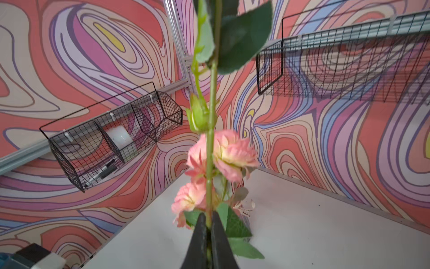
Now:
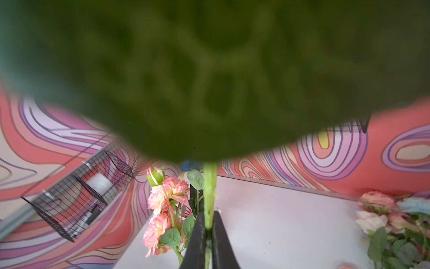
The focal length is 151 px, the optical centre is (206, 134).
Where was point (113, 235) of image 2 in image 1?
[126, 198]
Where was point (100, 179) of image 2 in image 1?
[121, 132]
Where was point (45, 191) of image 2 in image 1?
[65, 132]
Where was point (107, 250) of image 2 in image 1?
[117, 211]
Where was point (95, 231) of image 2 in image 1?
[109, 188]
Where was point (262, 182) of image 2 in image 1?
[305, 186]
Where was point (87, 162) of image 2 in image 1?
[111, 112]
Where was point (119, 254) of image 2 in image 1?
[130, 219]
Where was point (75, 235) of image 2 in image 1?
[87, 185]
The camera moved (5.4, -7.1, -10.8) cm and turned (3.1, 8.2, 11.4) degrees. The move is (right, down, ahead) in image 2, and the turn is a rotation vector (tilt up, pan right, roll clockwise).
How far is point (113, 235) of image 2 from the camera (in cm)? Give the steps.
In image 1: (126, 198)
Lens distortion: small, but non-square pixels can throw off triangulation
Depth: about 67.9 cm
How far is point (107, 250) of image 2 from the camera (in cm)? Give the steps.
In image 1: (117, 211)
Lens distortion: small, but non-square pixels can throw off triangulation
Depth: about 65.7 cm
